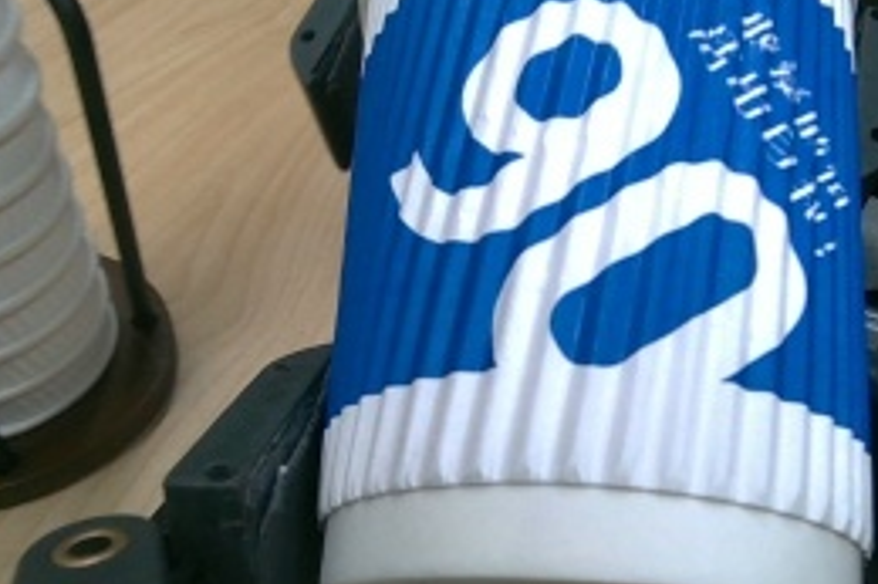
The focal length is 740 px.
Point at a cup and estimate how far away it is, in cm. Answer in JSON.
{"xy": [599, 440], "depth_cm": 5.7}
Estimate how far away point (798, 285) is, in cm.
6.4
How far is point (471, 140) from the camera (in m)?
0.07
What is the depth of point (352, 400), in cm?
6.8
